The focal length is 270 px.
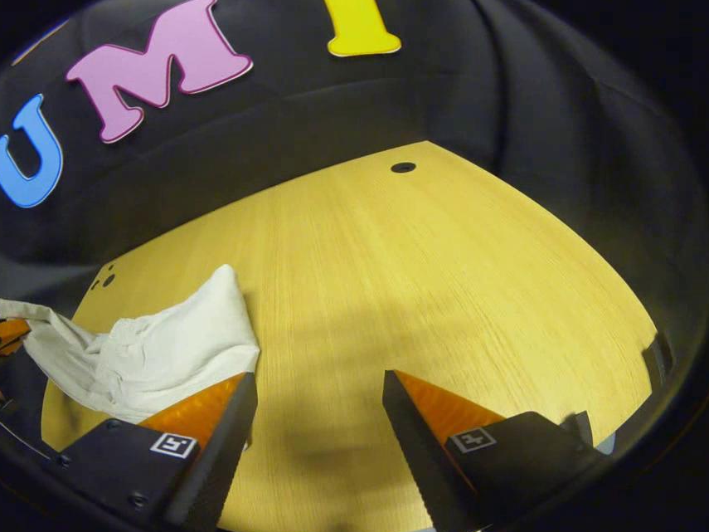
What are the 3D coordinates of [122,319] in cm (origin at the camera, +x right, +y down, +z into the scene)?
(-40.7, 11.3, 33.3)

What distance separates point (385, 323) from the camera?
0.926 ft

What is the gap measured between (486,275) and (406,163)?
1.215ft

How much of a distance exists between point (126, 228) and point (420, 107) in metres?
0.85

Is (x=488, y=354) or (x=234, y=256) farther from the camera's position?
(x=234, y=256)

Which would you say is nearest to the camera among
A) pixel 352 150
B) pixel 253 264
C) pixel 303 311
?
pixel 303 311

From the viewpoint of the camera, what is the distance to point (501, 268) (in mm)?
296

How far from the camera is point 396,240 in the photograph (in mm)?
380

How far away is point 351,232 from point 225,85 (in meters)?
0.41

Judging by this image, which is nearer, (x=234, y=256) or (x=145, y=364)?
(x=145, y=364)

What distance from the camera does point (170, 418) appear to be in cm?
7.6

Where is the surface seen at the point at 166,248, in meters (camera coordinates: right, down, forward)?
(-0.475, -0.051, 0.556)

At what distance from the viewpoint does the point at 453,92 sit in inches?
19.08

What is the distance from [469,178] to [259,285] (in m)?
0.44

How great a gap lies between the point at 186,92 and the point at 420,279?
557mm

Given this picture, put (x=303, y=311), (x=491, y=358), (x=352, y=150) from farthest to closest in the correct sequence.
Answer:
(x=352, y=150) > (x=303, y=311) > (x=491, y=358)

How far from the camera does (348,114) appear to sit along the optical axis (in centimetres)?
50.7

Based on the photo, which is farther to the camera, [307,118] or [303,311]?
[307,118]

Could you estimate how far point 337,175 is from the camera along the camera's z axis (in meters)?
0.60

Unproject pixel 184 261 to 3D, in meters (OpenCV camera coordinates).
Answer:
(-0.365, -0.012, 0.493)

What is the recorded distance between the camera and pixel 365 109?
19.73 inches

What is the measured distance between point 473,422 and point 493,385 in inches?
5.69

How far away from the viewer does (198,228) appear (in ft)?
1.93
